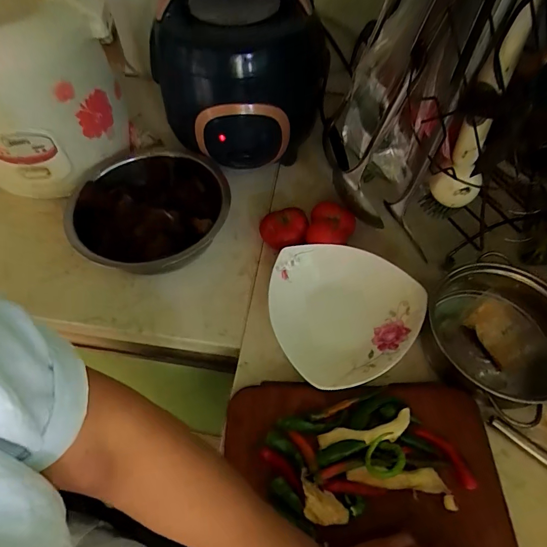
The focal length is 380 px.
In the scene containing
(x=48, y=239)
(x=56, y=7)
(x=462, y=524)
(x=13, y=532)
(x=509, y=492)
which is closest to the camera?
(x=13, y=532)

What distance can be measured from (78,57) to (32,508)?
0.58m

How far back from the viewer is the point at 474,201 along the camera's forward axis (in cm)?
47.5

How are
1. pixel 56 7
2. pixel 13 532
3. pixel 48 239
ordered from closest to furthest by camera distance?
pixel 13 532 < pixel 56 7 < pixel 48 239

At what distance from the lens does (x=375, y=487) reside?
1.222ft

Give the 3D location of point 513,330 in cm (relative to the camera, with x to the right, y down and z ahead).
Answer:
(30.5, 7.3, 48.6)

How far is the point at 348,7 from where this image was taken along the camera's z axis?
71.9cm

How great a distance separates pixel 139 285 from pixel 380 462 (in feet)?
1.23

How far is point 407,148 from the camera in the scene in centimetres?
43.8

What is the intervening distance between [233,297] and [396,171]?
268 millimetres

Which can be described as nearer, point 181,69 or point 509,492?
point 509,492

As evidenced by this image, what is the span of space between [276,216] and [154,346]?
0.834 ft

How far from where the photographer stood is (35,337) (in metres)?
0.21

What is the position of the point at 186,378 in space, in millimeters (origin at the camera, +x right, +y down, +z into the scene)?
(-133, 162, 588)

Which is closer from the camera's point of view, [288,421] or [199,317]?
[288,421]

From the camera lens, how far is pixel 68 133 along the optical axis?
526 mm

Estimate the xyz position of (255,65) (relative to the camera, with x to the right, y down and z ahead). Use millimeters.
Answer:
(-26, -294, 540)

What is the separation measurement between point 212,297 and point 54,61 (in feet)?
1.18

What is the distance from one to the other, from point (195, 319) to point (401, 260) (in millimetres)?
308

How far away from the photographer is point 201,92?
555 mm

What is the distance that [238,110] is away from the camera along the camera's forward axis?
20.48 inches

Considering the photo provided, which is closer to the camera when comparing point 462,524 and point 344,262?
point 462,524

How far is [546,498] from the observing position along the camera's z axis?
0.40 metres
